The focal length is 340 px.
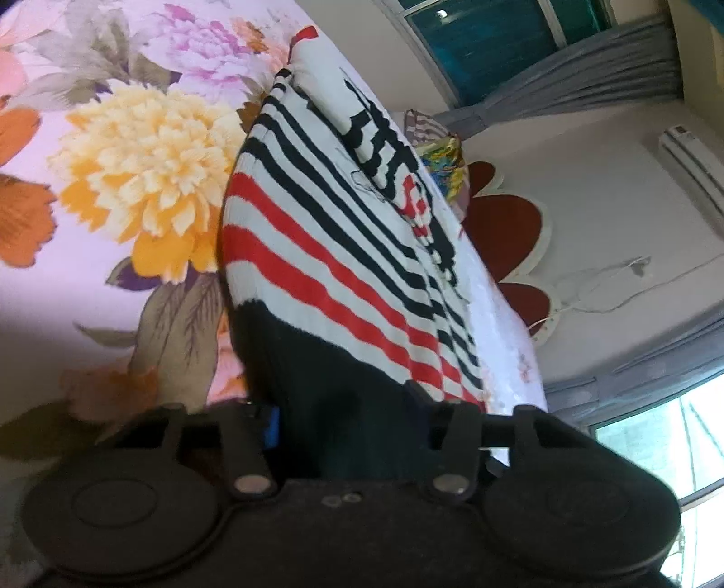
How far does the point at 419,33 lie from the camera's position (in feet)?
4.825

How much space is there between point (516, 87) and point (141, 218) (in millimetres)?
2275

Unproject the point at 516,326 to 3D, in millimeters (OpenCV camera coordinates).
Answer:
(535, 62, 1041)

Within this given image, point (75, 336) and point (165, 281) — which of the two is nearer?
point (75, 336)

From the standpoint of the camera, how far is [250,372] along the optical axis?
12.6 cm

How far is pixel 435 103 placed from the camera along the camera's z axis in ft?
6.021

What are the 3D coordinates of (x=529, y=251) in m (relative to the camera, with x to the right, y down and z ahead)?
(0.898, -0.293, 1.580)

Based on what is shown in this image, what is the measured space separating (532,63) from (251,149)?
236.8 centimetres

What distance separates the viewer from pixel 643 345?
1.083 m

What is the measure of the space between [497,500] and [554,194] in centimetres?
214.3

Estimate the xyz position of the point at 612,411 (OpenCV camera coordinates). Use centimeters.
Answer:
(105.8, 42.6, 105.8)

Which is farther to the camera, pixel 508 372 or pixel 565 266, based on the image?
pixel 565 266

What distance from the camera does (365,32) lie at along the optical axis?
1441 millimetres

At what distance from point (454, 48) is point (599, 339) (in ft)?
5.934

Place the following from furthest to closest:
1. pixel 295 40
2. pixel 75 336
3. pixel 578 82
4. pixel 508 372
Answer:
pixel 578 82
pixel 508 372
pixel 295 40
pixel 75 336

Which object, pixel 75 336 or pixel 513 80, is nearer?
pixel 75 336

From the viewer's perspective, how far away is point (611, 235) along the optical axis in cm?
138.6

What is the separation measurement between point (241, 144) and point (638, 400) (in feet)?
4.923

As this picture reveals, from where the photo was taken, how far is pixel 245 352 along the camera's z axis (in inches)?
4.99

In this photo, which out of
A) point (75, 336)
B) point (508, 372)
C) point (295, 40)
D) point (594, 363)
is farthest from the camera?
point (594, 363)

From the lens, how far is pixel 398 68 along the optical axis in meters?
1.639

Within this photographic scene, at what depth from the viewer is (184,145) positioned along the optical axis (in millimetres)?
128

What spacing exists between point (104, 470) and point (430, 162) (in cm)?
168.1
